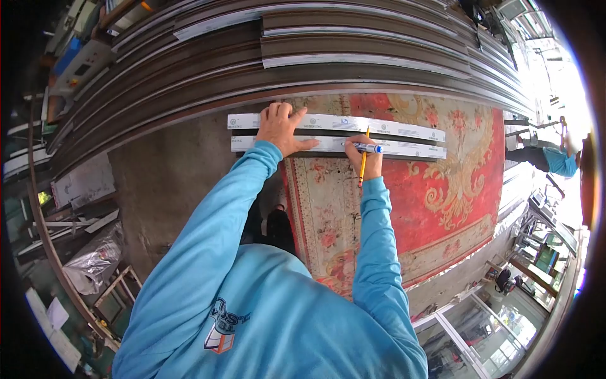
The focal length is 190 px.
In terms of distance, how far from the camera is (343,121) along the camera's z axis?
0.48 m

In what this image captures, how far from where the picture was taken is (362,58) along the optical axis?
1.284 ft

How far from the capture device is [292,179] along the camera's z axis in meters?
0.55

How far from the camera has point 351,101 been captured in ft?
1.73

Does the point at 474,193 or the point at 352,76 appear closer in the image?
the point at 352,76

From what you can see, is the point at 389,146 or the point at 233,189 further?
the point at 389,146

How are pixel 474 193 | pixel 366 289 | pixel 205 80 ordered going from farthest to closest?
pixel 474 193 → pixel 205 80 → pixel 366 289

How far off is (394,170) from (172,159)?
135.8cm

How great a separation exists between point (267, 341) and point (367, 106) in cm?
61.0

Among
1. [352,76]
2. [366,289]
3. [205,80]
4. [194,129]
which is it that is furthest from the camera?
[194,129]

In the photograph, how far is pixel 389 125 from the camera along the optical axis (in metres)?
0.49

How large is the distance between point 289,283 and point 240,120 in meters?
0.39

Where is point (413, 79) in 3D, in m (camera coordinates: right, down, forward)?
(0.343, -0.307, 0.448)

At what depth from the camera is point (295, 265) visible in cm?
50.4

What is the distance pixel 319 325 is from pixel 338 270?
16.24 inches

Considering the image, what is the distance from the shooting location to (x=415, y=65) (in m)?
0.40

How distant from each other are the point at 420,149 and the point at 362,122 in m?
0.21

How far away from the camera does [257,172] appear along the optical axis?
381 millimetres

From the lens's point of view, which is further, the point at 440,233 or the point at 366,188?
the point at 440,233

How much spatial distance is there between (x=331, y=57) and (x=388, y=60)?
0.505 feet

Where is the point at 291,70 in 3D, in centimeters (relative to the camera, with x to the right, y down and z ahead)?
(-2.2, -27.8, 42.8)

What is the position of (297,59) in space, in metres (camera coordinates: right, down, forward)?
(-0.006, -0.273, 0.369)

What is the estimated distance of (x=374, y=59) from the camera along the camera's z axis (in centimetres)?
39.0
